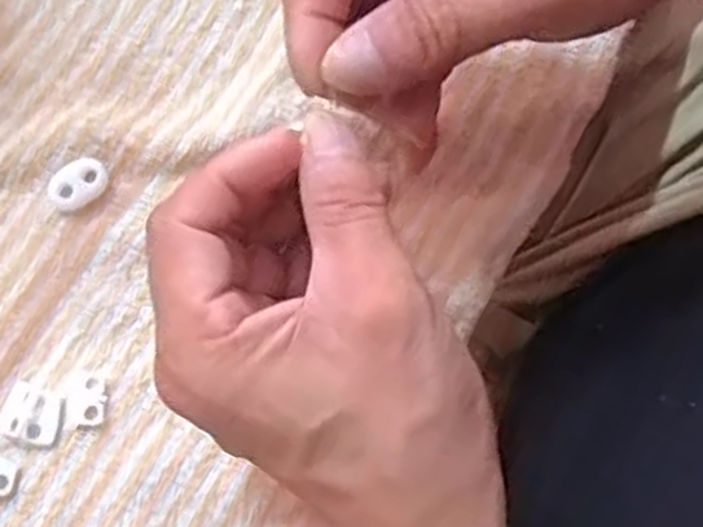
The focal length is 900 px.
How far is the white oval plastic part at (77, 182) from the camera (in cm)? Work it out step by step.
Endpoints: (51, 202), (104, 165)
True span ≈ 2.4 cm
Apparent span = √((104 − 51)² + (202 − 165)²) = 65 px
Distance from the camera = focal length × true span ÷ apparent span = 900 × 2.4 ÷ 65 = 33.2 cm
